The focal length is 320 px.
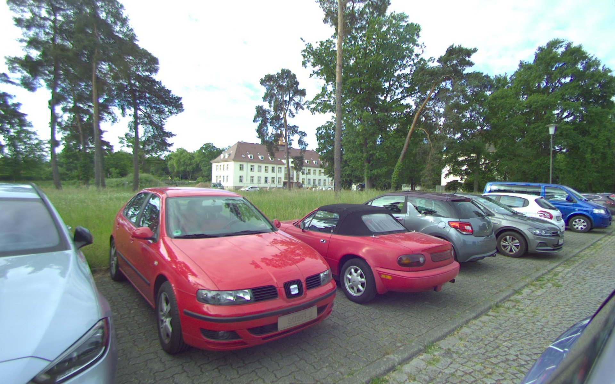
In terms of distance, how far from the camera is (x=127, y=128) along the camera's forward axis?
39270mm

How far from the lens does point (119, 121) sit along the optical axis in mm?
43047

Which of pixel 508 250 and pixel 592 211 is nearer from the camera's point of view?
pixel 508 250

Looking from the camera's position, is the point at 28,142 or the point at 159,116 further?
the point at 28,142

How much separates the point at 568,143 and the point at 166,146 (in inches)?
2337

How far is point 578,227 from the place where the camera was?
42.6 feet

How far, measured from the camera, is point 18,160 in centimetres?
7525

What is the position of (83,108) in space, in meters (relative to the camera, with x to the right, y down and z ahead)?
(-31.79, -11.07, 45.87)

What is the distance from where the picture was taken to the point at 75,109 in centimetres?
3868

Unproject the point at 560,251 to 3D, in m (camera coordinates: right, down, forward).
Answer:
(6.66, 1.57, 8.23)

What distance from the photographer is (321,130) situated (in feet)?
250

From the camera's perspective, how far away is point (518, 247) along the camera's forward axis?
7.56 m

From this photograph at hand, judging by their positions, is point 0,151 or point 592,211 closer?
point 592,211

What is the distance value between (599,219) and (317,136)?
66.4 meters

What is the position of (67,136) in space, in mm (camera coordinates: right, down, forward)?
(-33914, -7149, 45751)

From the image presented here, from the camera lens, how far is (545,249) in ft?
23.9

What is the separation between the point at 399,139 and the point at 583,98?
34.5 metres

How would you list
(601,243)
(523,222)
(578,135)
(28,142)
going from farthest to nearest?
(28,142) → (578,135) → (601,243) → (523,222)

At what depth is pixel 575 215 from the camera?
13303mm

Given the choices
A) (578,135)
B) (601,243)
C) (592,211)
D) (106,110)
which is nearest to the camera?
(601,243)

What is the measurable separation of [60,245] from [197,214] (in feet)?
7.00

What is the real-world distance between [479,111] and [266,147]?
35389 mm

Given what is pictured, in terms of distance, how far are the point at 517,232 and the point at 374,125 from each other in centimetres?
3890
